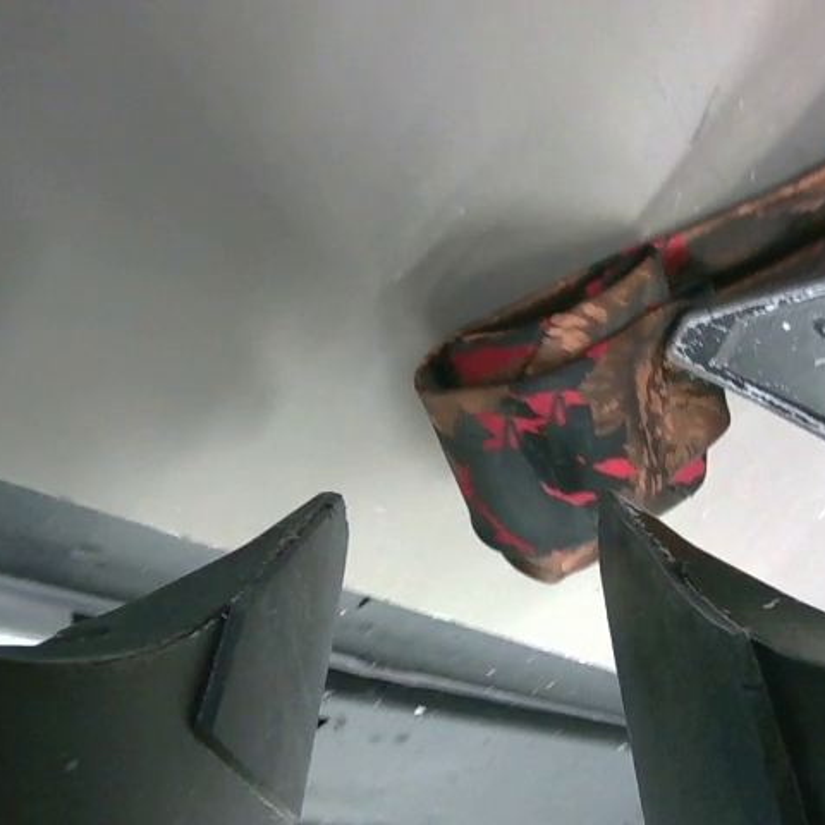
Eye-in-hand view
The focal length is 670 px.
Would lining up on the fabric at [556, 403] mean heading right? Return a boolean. True
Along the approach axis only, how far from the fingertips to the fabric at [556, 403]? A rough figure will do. 0.03 metres along the approach axis.
